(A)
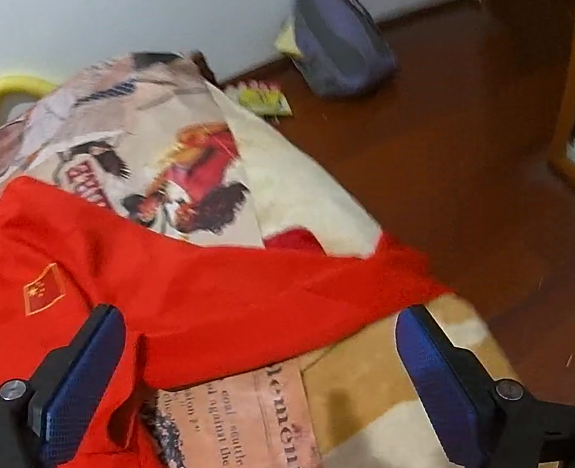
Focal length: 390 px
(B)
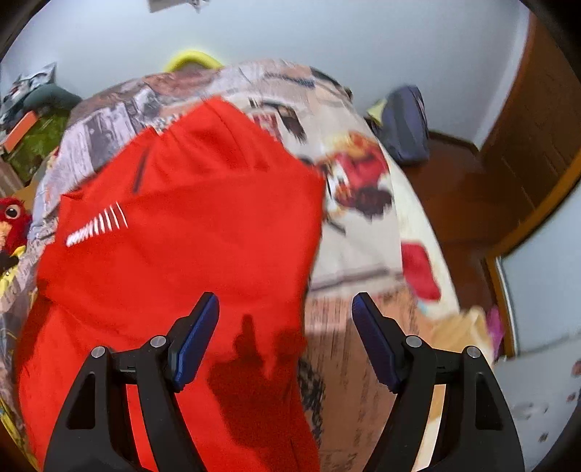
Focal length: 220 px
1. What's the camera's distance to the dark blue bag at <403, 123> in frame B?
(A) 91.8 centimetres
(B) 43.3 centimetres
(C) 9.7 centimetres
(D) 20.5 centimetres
A
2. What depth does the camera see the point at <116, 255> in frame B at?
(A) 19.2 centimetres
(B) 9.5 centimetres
A
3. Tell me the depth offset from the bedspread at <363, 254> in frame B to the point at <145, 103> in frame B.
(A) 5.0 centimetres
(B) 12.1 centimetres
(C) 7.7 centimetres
B
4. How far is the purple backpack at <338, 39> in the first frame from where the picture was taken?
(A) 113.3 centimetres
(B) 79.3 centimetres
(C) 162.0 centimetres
A
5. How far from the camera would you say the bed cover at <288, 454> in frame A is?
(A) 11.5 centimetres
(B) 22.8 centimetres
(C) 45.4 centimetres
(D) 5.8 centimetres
B
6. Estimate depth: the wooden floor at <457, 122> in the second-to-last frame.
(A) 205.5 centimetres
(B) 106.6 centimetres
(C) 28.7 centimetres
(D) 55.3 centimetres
B
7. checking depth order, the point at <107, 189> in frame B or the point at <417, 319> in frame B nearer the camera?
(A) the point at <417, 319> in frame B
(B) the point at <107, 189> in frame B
A
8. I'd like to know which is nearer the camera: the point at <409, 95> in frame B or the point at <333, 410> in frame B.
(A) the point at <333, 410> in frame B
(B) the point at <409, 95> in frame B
A
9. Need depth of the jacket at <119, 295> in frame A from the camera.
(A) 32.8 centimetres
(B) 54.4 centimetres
A
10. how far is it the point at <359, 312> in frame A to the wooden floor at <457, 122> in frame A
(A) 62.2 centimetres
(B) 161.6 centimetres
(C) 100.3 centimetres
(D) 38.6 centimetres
C
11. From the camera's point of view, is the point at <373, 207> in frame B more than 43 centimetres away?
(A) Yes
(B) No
B
